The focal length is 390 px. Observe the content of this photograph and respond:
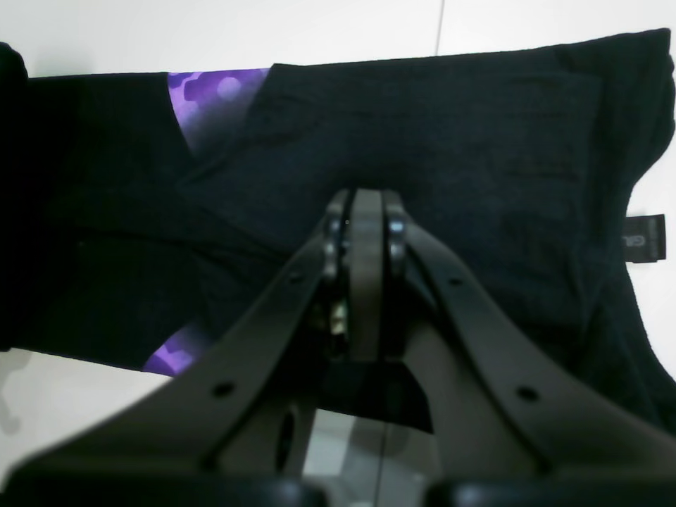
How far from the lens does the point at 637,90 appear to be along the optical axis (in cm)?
16.1

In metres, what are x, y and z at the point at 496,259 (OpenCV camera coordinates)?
(0.073, 0.003, 0.171)

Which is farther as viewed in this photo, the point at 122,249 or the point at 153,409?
the point at 122,249

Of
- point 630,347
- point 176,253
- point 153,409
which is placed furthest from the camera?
point 176,253

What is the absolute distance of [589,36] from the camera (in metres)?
0.181

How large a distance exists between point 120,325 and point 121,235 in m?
0.052

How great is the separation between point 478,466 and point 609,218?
0.485ft

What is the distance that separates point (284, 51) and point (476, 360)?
21.8 cm

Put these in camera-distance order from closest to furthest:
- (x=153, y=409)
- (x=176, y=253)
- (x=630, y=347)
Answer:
1. (x=153, y=409)
2. (x=630, y=347)
3. (x=176, y=253)

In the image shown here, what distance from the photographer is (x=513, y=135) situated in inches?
6.91

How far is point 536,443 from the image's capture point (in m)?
0.046

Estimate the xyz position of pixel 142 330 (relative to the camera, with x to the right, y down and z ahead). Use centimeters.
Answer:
(-11.0, 4.4, 23.0)

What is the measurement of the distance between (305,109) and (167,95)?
0.297 feet

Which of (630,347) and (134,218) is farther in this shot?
(134,218)

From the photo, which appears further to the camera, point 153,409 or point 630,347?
point 630,347

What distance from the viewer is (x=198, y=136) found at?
0.229 metres

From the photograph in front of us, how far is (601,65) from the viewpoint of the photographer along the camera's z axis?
16.7 cm

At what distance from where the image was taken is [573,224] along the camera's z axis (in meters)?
0.164

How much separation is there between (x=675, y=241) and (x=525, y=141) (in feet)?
0.273

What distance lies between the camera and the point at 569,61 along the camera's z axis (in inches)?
6.77

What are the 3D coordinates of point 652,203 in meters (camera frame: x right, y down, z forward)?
(0.148, -0.024, 0.168)

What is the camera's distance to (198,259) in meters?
0.216

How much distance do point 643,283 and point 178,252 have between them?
9.30 inches
